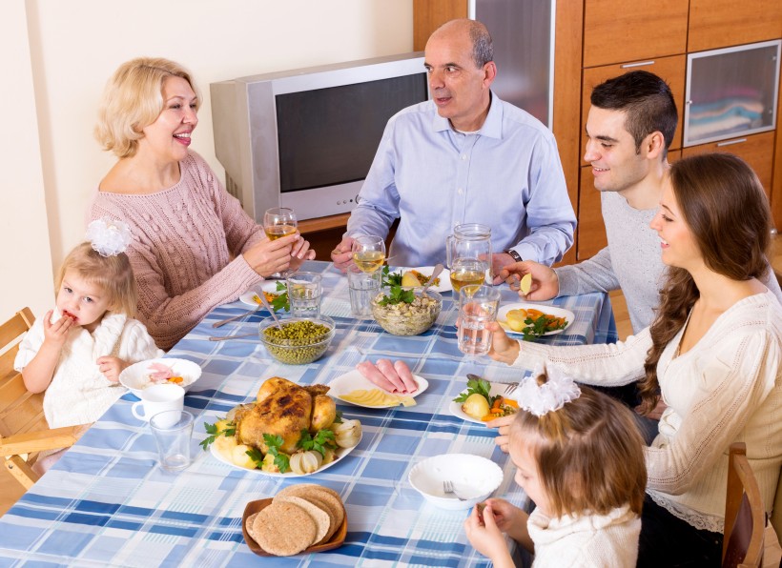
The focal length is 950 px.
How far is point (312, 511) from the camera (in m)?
1.561
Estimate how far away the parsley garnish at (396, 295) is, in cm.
240.4
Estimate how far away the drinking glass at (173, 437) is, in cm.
178.4
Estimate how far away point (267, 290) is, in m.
2.644
